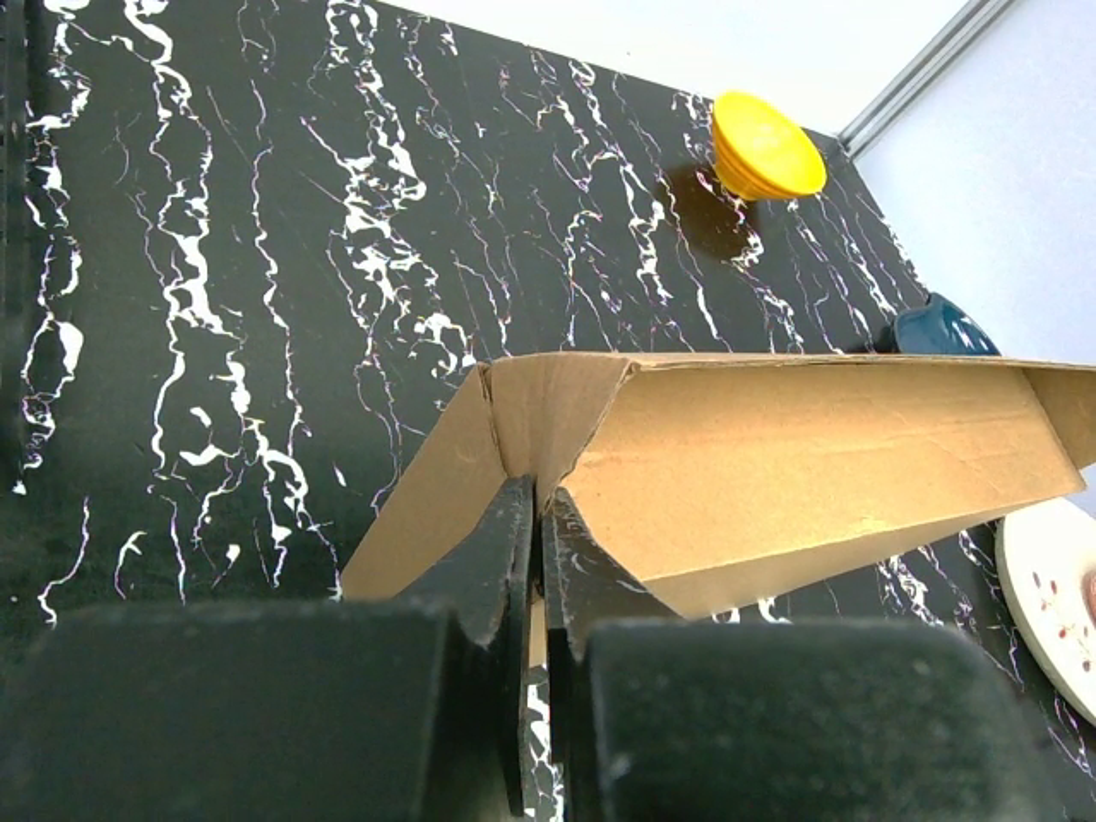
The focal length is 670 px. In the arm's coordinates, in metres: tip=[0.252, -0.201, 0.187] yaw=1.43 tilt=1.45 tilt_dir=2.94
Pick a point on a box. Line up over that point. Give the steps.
Box: at (737, 478)
Going straight down, the gripper lands at: (541, 503)
Gap right in the picture ≈ 0.064 m
Gap up in the picture ≈ 0.023 m
Picture right, in the arm's axes = (cos(yaw), sin(yaw)) = (cos(1.43), sin(1.43)) = (0.140, 0.990)
Picture up, in the arm's axes = (-sin(yaw), cos(yaw)) = (-0.990, 0.140)
Move = gap right × picture right + gap up × picture up = 0.064 × (0.140, 0.990) + 0.023 × (-0.990, 0.140) = (-0.014, 0.067) m
Goal = tip + move = (0.252, -0.201) + (-0.014, 0.067) = (0.238, -0.134) m
Length of the move = √((-0.014)² + 0.067²) = 0.068 m
Already lined up (within 0.02 m)? 0.068 ≥ 0.02, so no
